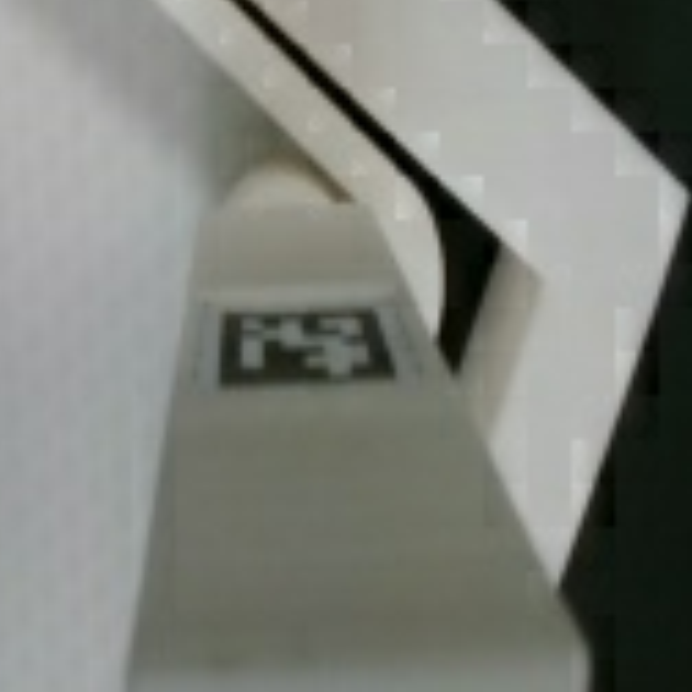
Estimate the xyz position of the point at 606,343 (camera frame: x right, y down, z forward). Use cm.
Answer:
(5.0, 0.0, 17.1)

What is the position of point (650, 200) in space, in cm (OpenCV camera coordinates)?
(5.7, -1.5, 16.9)

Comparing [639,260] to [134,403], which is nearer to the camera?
[639,260]

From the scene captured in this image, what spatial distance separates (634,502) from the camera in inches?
8.10

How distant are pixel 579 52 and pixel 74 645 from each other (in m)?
0.135

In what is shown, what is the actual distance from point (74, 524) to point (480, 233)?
0.321 ft

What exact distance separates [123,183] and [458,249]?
0.073 meters

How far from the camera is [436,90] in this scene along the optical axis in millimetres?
163

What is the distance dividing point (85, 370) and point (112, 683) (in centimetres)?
4.2

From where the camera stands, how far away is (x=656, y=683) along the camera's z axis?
0.211 m

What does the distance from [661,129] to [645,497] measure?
0.154 feet

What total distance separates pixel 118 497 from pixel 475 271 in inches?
3.33

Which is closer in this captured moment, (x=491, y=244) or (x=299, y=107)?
(x=299, y=107)

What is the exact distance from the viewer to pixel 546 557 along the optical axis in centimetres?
17.5

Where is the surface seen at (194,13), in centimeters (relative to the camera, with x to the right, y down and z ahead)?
(-2.8, -3.4, 15.8)

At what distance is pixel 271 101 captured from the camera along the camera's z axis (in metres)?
0.162

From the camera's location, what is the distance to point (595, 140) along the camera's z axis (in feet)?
0.546

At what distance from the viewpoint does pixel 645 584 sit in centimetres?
20.8

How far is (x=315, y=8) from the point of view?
0.159 metres

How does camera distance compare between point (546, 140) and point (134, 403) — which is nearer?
point (546, 140)

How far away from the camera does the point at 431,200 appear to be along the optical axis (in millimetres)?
190
